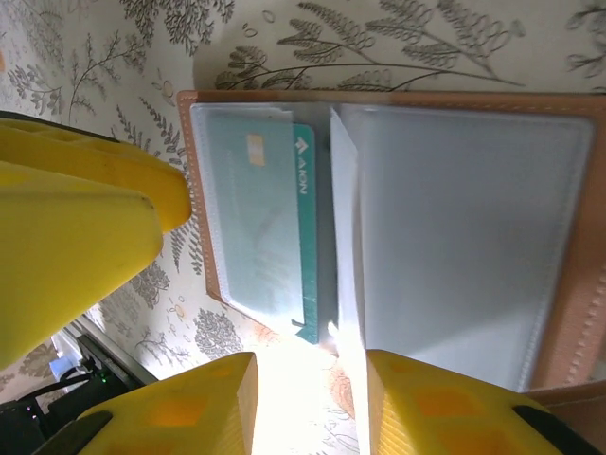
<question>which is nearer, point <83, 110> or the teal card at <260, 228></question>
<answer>the teal card at <260, 228></answer>
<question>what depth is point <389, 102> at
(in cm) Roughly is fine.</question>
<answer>roughly 10 centimetres</answer>
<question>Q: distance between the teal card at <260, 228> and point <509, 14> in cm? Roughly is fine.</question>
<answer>roughly 10 centimetres</answer>
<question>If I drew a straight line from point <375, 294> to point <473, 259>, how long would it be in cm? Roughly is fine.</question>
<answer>roughly 4 centimetres</answer>
